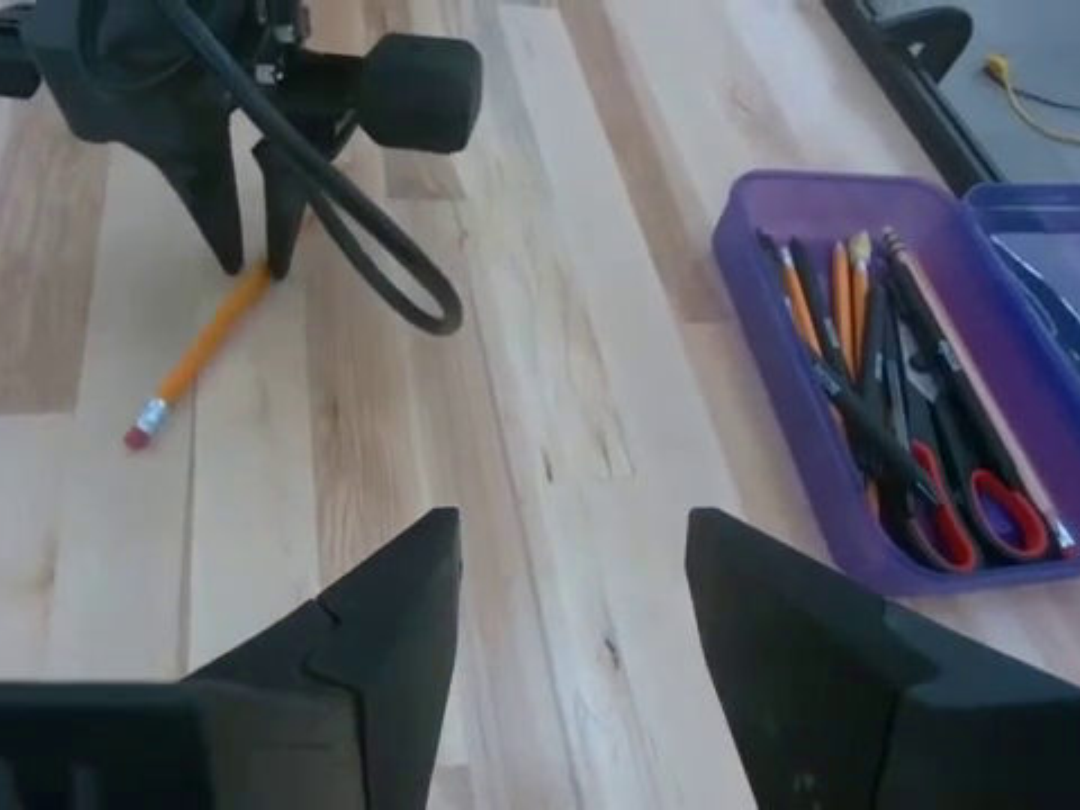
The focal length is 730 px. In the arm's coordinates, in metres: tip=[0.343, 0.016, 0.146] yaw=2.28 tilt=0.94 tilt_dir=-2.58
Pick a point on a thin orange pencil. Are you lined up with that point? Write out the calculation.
Thin orange pencil: at (250, 289)
Going straight down, the gripper lands at: (447, 721)
Gap right in the image: about -0.095 m
Gap up in the image: about 0.174 m
Image right, in the arm's axes = (cos(yaw), sin(yaw)) = (cos(2.28), sin(2.28)) = (-0.651, 0.759)
Image up, in the arm's axes = (-sin(yaw), cos(yaw)) = (-0.759, -0.651)
Move = gap right * image right + gap up * image up = -0.095 * (-0.651, 0.759) + 0.174 * (-0.759, -0.651) = (-0.070, -0.185) m
New position = tip + move = (0.343, 0.016) + (-0.070, -0.185) = (0.273, -0.169) m
Distance to move = sqrt((-0.070)^2 + (-0.185)^2) = 0.198 m
Lined up (within 0.02 m)? 0.198 >= 0.02, so no
